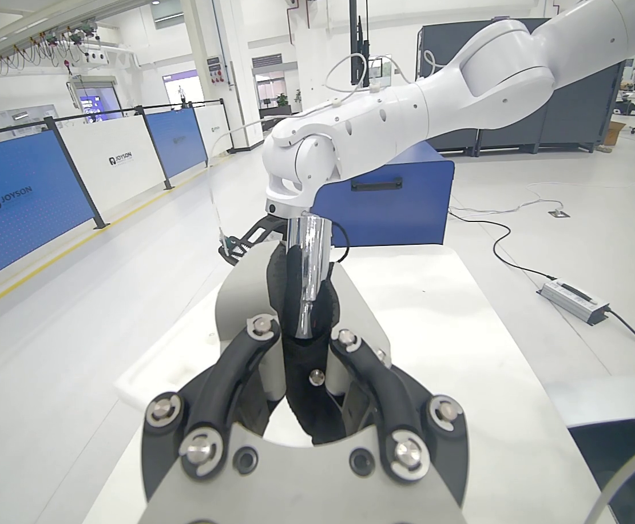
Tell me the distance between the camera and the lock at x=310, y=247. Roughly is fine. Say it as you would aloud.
eleven centimetres

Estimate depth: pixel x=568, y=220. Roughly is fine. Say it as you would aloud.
two hundred sixteen centimetres

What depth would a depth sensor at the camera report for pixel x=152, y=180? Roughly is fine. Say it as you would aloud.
three hundred ninety-three centimetres

